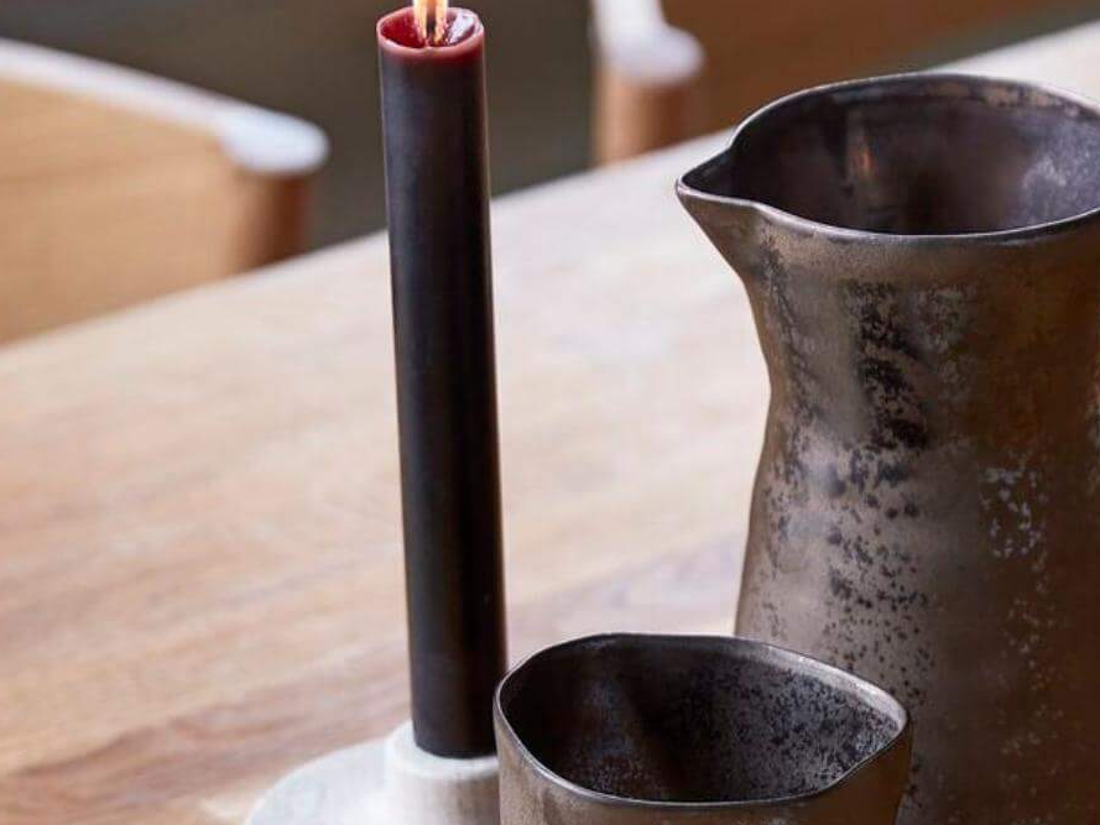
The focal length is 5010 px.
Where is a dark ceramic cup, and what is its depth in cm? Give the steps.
Pixel: (693, 792)
Endpoints: (500, 782), (901, 802)
Apparent size = sqrt((901 - 500)^2 + (802 - 782)^2) = 401 px
Physical size ≈ 7.7 cm
Distance = focal length * physical size / apparent size = 5010 * 7.7 / 401 = 96.2 cm
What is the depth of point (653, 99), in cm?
159.4
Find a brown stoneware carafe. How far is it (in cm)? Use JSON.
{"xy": [968, 512], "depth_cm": 101.2}
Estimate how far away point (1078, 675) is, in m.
1.03
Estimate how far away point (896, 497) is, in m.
1.01
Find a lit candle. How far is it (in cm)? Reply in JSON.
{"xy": [446, 339], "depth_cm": 102.3}
